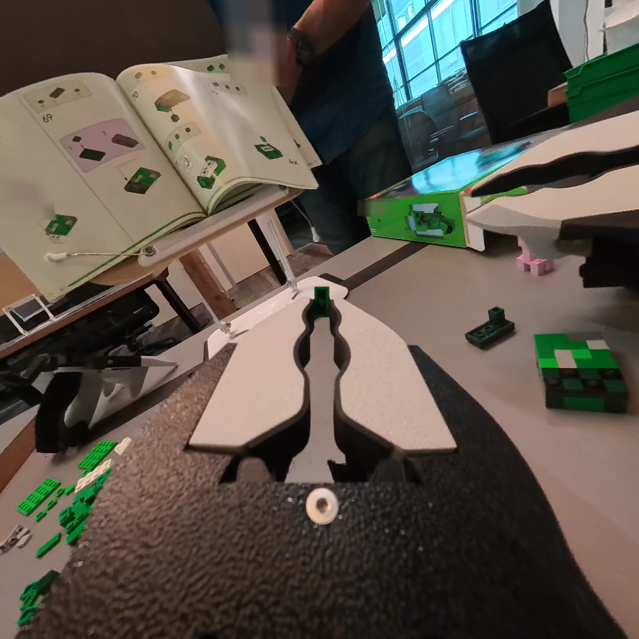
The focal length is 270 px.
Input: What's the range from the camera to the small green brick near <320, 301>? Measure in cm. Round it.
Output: 14 cm
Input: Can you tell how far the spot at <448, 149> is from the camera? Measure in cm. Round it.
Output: 304 cm
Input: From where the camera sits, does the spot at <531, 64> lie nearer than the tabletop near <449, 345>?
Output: no
